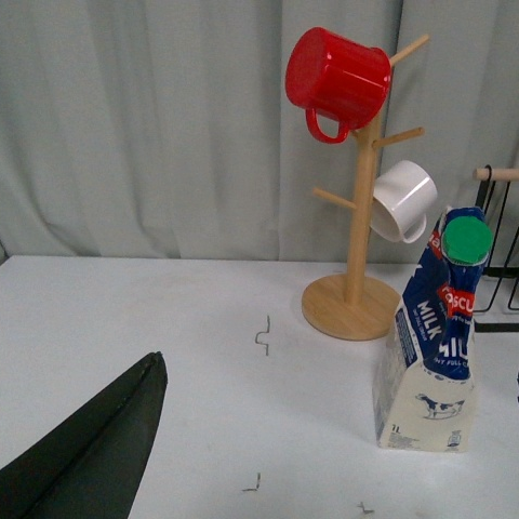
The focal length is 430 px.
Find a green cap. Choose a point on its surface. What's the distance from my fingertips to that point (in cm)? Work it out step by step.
Where the fingertips would meet: pixel (333, 357), depth ≈ 10.2 cm
Green cap: pixel (466, 240), depth ≈ 27.7 cm
Ahead = object depth - fingertip depth = 27.7 - 10.2 = 17.5 cm
Right of the fingertips ≈ 10.1 cm
Down from the fingertips ≈ -3.8 cm
Straight-line distance = √(ahead² + right² + down²) = √(17.5² + 10.1² + (-3.8)²) = 20.6 cm
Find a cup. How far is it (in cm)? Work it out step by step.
Location: (336, 76)
Opposite edges: (287, 72), (381, 106)
Size in pixels = √((381 - 287)² + (106 - 72)²) = 100 px
Real size ≈ 8.9 cm
Distance = focal length · real size / size in pixels = 430 · 8.9 / 100 = 38.3 cm
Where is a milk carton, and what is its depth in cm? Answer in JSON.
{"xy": [423, 391], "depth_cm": 31.6}
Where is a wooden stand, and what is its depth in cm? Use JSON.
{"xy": [349, 305], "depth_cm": 52.6}
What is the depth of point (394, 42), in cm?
45.9
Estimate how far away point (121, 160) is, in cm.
52.9
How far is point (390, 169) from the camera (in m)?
0.492
